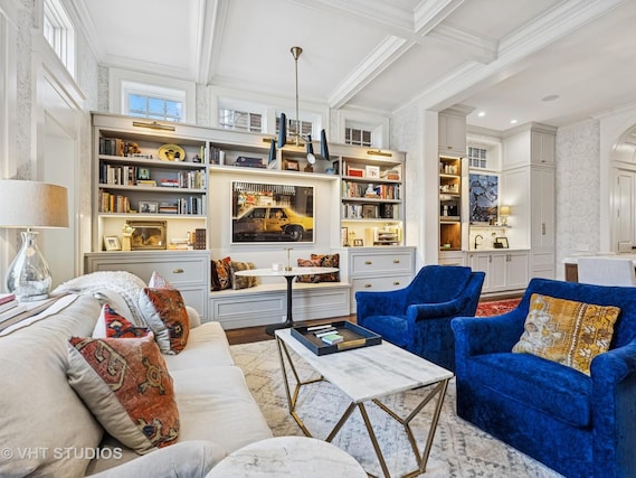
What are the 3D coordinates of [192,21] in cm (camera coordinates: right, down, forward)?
(-120, -208, 319)

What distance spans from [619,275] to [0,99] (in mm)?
4523

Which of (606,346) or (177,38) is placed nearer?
(606,346)

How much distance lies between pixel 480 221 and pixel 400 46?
13.4 feet

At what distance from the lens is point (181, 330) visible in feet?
6.80

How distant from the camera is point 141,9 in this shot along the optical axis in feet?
9.94

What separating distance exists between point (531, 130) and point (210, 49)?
5593 millimetres

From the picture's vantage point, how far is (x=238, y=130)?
4204 mm

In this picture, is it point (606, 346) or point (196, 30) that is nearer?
point (606, 346)

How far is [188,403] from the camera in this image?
1357 mm

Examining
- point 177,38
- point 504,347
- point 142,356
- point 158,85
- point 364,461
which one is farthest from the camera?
point 158,85

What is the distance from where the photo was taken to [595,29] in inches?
114

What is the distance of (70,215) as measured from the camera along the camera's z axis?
3.06 m

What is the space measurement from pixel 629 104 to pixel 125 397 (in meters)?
7.25

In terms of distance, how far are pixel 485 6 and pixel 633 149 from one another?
497cm

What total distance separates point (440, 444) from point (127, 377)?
1549 mm

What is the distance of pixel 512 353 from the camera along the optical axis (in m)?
1.91

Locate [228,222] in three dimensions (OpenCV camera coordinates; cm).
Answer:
(-119, -22, 444)

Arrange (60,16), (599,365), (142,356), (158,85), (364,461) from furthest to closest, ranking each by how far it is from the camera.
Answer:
(158,85)
(60,16)
(364,461)
(599,365)
(142,356)

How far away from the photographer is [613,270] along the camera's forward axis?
9.24 feet

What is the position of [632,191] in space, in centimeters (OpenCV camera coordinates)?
(554, -83, 581)

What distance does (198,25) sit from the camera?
3.17 m

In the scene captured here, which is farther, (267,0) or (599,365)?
(267,0)
